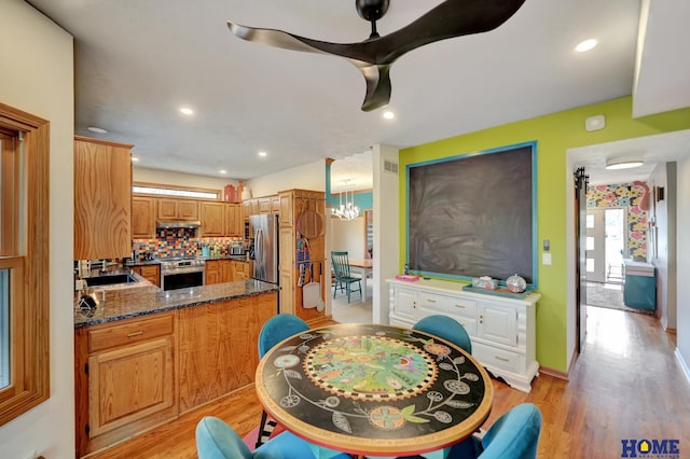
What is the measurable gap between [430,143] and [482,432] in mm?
3047

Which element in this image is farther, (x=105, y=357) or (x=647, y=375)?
(x=647, y=375)

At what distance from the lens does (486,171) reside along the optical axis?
3148 millimetres

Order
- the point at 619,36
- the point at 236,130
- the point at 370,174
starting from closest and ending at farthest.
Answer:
1. the point at 619,36
2. the point at 236,130
3. the point at 370,174

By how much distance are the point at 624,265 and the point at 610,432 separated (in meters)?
4.16

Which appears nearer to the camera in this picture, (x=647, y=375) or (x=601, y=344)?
(x=647, y=375)

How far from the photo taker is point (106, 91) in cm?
228

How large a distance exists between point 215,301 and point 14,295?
115 centimetres

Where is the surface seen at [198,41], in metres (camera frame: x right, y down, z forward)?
(-0.87, -1.13, 1.68)

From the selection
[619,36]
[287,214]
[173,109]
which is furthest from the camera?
[287,214]

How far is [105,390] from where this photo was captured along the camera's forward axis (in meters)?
1.86

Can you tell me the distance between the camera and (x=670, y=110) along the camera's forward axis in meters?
2.20

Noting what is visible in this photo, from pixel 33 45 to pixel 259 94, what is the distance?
1283mm

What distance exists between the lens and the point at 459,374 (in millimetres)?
1394

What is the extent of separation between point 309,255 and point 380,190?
1585 millimetres

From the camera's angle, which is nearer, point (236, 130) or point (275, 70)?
point (275, 70)

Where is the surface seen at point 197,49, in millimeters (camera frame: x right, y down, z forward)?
(-917, -1125, 1750)

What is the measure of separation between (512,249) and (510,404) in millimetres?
1464

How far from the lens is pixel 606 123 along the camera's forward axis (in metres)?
2.46

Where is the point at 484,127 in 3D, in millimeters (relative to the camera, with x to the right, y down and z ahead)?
(1545, -1127, 3107)

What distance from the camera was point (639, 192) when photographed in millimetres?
6062

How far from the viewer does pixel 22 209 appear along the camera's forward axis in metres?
1.35

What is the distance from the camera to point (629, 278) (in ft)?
15.5
